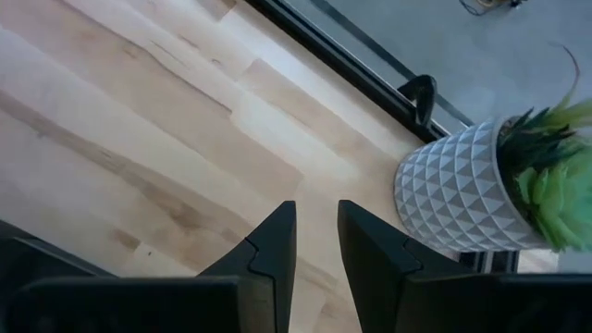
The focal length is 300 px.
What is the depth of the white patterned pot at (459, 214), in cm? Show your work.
Actual span ≈ 12.0 cm
Edges: (441, 139), (480, 250)
Span in the image = √((480 − 441)² + (250 − 139)²) = 118 px
Distance = focal length × actual span ÷ span in the image = 300 × 12.0 ÷ 118 = 30.5 cm
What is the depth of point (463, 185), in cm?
27.4
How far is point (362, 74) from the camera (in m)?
0.37
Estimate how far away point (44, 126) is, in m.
0.24
